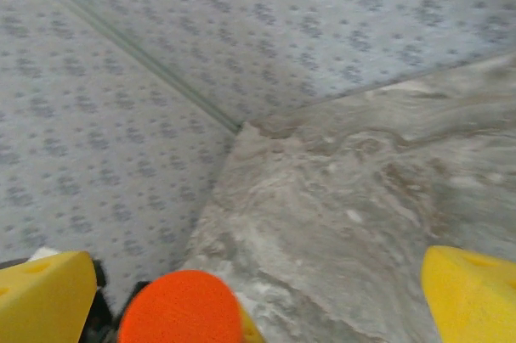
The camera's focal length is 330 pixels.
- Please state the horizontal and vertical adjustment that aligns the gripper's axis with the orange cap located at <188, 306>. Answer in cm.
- Left by 3.1cm, then down by 5.9cm.
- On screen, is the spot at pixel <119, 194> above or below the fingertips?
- Above.
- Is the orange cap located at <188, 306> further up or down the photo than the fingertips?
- Down.
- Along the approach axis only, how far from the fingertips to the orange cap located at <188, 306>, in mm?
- About 33mm.
